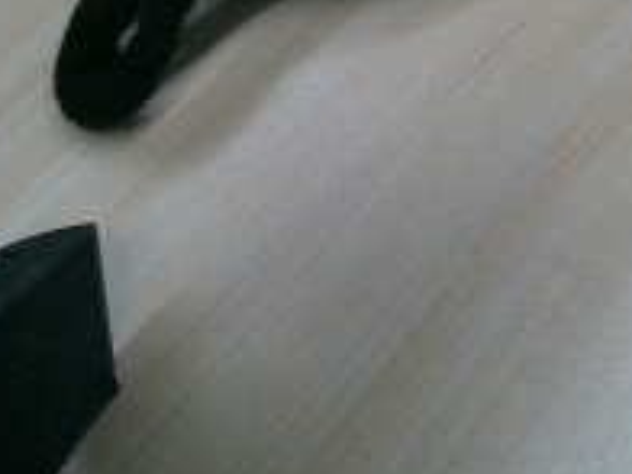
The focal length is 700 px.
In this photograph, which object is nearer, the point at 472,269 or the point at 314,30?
the point at 472,269

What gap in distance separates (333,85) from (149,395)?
57mm

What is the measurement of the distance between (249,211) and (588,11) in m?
0.071

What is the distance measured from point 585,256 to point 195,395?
60mm

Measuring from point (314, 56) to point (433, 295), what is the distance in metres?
0.048

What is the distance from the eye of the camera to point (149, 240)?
4.28 inches

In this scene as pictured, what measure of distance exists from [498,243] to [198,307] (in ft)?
0.148

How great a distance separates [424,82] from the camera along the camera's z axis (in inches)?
4.60

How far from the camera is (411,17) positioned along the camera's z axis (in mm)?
123

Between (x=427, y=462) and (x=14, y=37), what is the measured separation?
10.1cm

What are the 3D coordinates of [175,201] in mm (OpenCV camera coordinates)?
(-22, -6, 111)

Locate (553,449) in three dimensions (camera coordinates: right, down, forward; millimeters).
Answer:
(31, 28, 91)

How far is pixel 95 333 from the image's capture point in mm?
84

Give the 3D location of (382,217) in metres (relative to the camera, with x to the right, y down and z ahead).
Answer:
(0.010, -0.003, 0.107)

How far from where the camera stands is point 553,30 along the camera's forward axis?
0.391 feet

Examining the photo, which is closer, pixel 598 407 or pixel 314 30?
pixel 598 407

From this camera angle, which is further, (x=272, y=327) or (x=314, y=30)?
(x=314, y=30)

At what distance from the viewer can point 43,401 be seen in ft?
0.248

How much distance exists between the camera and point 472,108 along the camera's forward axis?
11.4cm

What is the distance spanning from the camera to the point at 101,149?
0.382ft

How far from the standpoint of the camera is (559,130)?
0.363 ft
